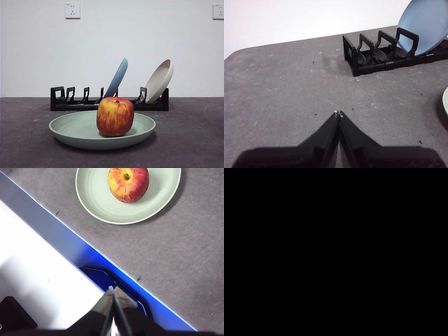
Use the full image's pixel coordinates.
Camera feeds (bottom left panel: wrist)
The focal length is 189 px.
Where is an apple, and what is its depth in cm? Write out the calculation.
Pixel: (128, 179)
Edges: (108, 179), (148, 179)
Span in pixels = 148 - 108 = 40 px
Real span ≈ 6.9 cm
Depth = focal length * real span / span in pixels = 189 * 6.9 / 40 = 32.6 cm
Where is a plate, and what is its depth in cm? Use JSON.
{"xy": [98, 195], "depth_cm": 39.4}
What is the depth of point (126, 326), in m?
0.084
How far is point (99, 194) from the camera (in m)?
0.394
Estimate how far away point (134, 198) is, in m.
0.335
